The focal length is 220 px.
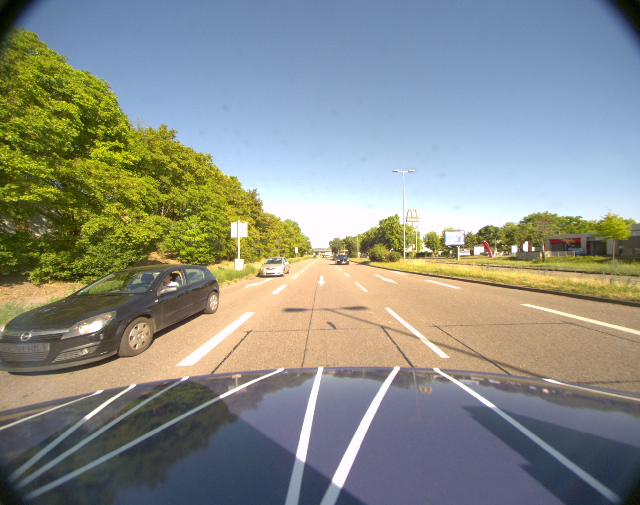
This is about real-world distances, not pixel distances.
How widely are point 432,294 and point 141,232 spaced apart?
1413 centimetres

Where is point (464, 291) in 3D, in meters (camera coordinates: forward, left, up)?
(9.23, -5.88, -1.49)

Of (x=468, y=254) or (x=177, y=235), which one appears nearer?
(x=177, y=235)

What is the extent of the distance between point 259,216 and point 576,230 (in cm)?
6723

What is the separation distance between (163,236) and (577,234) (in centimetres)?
6602

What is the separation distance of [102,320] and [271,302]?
5.13 metres

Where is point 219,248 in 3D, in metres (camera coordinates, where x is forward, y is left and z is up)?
(22.84, 10.30, 0.68)

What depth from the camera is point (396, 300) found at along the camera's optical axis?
7897 mm

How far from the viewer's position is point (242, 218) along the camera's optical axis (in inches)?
1132

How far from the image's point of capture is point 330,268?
26.3 metres

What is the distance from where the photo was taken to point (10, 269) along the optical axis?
7.40 m

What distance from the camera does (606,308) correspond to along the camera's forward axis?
20.0ft

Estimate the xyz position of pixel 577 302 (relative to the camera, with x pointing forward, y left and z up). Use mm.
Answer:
(6725, -7679, -1433)

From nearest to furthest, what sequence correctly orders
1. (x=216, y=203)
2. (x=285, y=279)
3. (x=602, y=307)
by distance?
(x=602, y=307) → (x=285, y=279) → (x=216, y=203)

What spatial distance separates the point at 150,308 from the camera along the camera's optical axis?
4.09 m

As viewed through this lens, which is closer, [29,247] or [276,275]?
[29,247]

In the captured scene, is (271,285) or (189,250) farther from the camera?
(189,250)

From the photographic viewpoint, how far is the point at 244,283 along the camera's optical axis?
14368 millimetres

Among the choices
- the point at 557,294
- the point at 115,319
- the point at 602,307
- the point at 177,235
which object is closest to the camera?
the point at 115,319

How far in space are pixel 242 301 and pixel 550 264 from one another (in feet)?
114

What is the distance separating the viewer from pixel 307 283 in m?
13.3

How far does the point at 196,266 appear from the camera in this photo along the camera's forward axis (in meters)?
19.6

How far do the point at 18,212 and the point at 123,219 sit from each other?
11.0 ft
